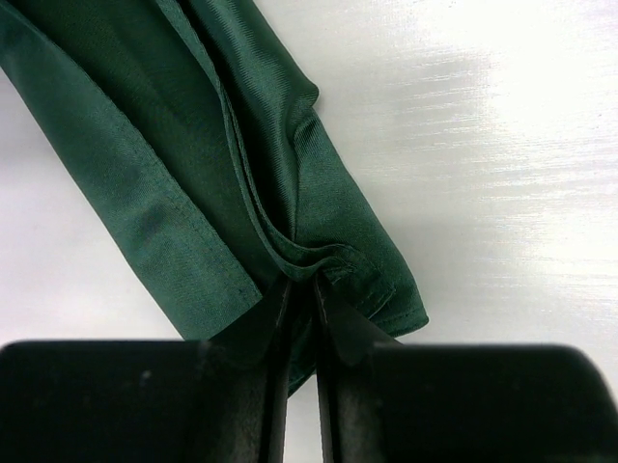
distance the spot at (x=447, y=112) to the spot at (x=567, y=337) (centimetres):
8.8
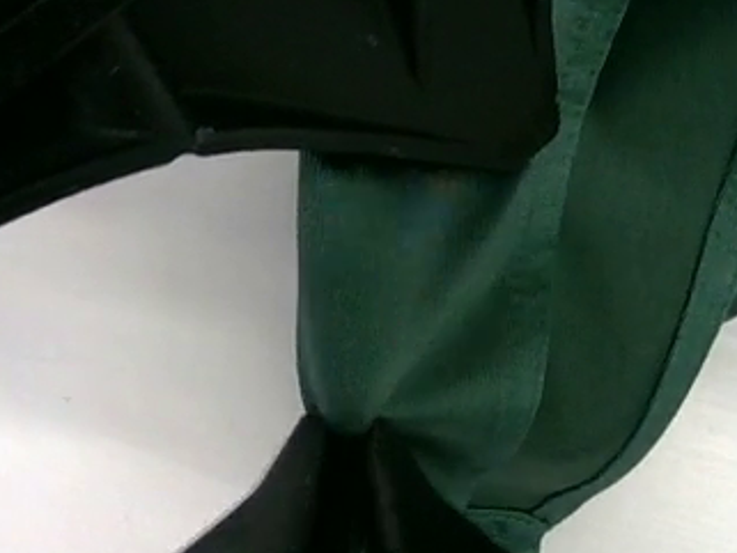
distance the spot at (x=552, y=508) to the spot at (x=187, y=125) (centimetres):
14.0
